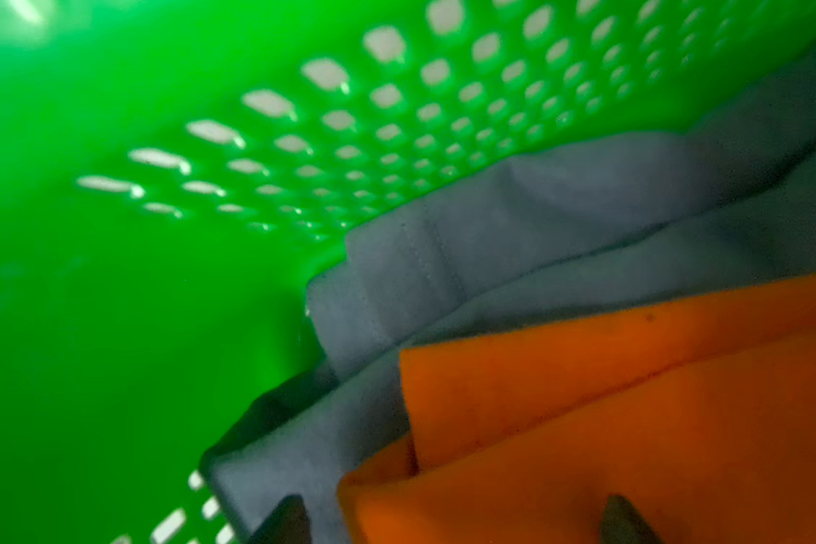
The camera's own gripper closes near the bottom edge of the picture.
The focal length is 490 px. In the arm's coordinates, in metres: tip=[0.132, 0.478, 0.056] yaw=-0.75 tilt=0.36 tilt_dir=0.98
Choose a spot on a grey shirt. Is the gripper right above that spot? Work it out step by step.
Grey shirt: at (583, 206)
Where the gripper would land: (452, 523)
Error right in the picture: about 0.032 m
Error up in the picture: about 0.057 m
Picture right, in the arm's axes = (cos(yaw), sin(yaw)) = (cos(-0.75), sin(-0.75)) = (0.732, -0.682)
Picture up, in the arm's axes = (-sin(yaw), cos(yaw)) = (0.682, 0.732)
Move = error right * picture right + error up * picture up = 0.032 * (0.732, -0.682) + 0.057 * (0.682, 0.732) = (0.062, 0.020) m
Goal = tip + move = (0.132, 0.478) + (0.062, 0.020) = (0.194, 0.498) m
Distance to move = sqrt(0.062^2 + 0.020^2) = 0.065 m
Lined up (within 0.02 m)? 0.065 >= 0.02, so no
